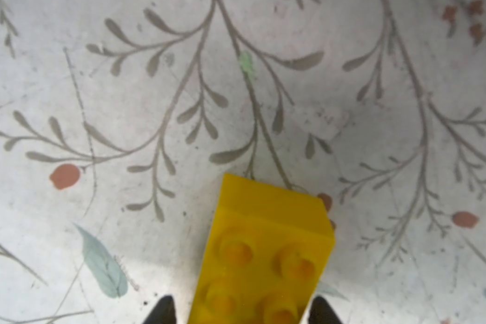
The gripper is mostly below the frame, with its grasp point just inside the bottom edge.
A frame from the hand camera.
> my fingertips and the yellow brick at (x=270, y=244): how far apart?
Approx. 1.2 inches.
